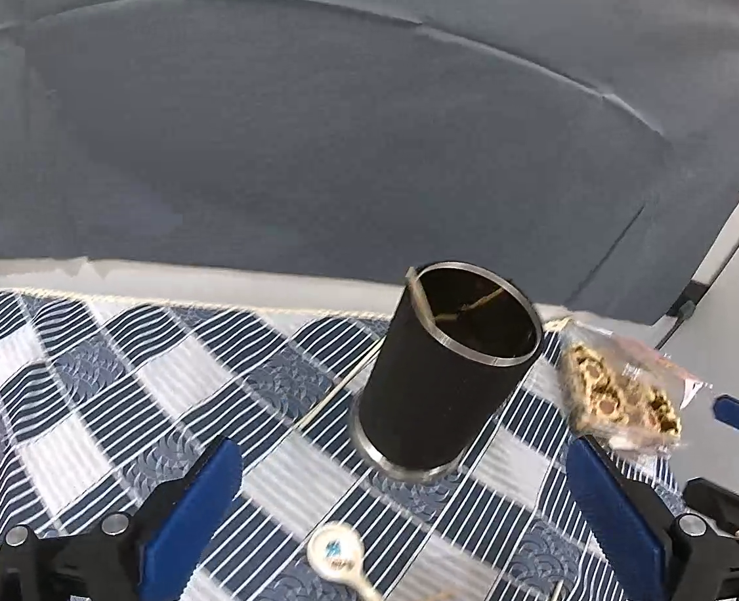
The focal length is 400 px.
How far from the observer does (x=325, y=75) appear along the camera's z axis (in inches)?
12.82

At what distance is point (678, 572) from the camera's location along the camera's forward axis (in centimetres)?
4.6

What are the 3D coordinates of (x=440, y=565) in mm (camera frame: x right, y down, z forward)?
(54, 214, 274)

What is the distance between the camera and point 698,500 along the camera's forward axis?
124mm

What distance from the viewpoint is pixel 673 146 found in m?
0.384

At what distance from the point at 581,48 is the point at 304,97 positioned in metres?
0.278

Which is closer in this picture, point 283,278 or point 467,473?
point 467,473

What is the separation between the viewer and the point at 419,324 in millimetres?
249

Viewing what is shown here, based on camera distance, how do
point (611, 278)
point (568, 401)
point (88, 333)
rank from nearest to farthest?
1. point (88, 333)
2. point (568, 401)
3. point (611, 278)

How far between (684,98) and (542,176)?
230mm

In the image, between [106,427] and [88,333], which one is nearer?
[106,427]

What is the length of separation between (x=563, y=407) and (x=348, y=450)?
26.4 cm

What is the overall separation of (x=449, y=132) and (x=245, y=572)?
1.395 ft

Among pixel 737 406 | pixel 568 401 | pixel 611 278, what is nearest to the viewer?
pixel 737 406

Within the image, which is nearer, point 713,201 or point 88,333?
point 88,333

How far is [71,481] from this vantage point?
242 millimetres

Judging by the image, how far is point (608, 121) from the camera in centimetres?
36.5

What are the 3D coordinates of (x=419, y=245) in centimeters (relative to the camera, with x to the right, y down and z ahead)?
(5.8, -6.4, 47.2)

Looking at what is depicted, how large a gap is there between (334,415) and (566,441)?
0.256 meters

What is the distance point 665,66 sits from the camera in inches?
12.31

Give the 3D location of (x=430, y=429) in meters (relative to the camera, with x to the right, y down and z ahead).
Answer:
(0.044, 0.094, 0.284)

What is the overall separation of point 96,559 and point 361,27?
0.379 meters

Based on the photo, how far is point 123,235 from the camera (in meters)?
0.408
